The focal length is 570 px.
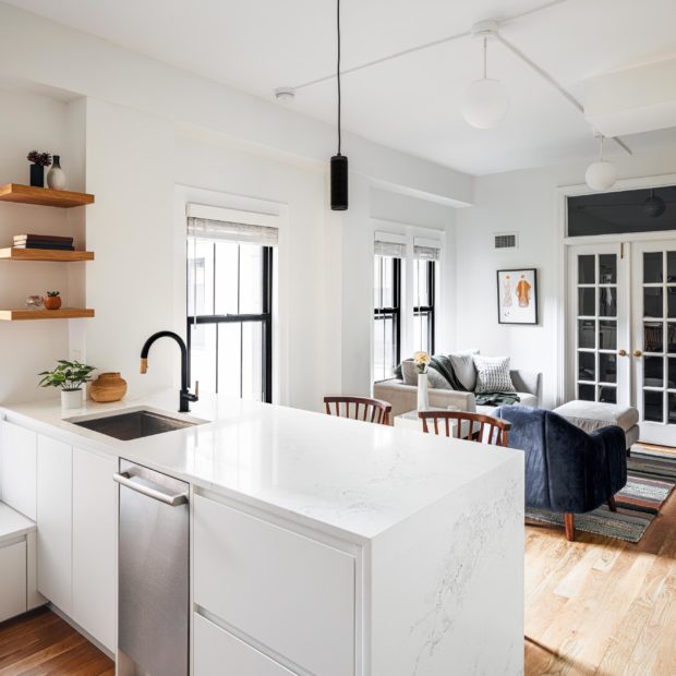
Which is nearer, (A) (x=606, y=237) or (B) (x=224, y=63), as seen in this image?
(B) (x=224, y=63)

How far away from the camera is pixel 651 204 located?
5.45 meters

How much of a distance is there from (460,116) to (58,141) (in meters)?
2.81

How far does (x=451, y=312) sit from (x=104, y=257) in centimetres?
443

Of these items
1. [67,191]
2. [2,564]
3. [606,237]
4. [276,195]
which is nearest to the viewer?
[2,564]

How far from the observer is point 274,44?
121 inches

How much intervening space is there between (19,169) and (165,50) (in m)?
1.02

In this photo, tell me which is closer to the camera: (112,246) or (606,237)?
(112,246)

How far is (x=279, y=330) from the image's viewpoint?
4320mm

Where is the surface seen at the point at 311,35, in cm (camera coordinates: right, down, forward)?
(-14, -159, 297)

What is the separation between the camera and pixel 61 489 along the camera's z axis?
2.35m

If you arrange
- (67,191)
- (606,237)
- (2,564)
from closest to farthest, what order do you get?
(2,564) < (67,191) < (606,237)

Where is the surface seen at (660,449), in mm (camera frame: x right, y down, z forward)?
(3061, 1062, 5383)

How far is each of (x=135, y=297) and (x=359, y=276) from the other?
2.05 m

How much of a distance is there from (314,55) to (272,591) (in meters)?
2.86

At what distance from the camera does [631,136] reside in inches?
193

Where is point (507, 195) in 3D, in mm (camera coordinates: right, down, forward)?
(1882, -1579, 6289)

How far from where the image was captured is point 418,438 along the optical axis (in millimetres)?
2137

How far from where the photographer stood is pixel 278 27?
2896mm

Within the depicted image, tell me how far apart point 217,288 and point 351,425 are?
2008 mm

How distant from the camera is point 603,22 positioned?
9.43ft

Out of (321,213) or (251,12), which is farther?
(321,213)

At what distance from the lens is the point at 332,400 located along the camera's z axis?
123 inches
